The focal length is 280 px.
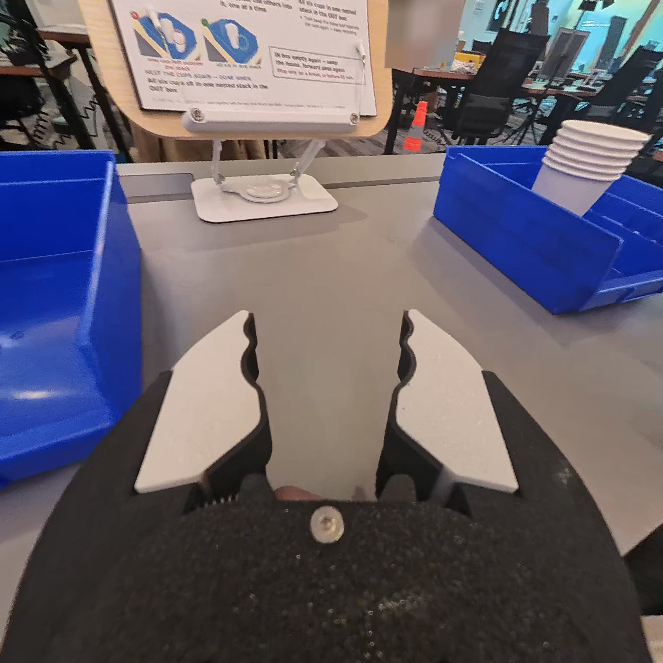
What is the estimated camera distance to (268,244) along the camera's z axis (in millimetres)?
382

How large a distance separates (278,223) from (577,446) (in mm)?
426

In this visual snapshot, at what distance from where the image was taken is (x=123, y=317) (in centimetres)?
20.0

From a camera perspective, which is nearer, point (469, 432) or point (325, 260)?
point (469, 432)

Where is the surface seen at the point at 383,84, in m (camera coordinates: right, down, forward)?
(0.071, -0.340, 0.382)

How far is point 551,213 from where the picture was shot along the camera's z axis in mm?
298

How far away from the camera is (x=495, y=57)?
2086mm

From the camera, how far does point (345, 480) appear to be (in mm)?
190

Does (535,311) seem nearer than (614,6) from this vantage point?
Yes

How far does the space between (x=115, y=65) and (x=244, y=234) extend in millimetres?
194

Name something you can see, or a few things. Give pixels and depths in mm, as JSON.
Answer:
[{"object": "wooden board", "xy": [378, 107], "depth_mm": 387}, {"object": "white stand", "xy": [265, 201], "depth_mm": 457}]

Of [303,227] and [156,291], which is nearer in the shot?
[156,291]

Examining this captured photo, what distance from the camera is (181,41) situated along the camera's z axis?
285 mm

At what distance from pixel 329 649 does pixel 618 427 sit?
31.6 cm

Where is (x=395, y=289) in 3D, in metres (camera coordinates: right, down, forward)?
(0.078, -0.051, 0.338)

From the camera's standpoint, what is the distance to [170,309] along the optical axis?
28.3 cm

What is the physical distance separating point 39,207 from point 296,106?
300mm

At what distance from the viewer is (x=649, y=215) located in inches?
14.64
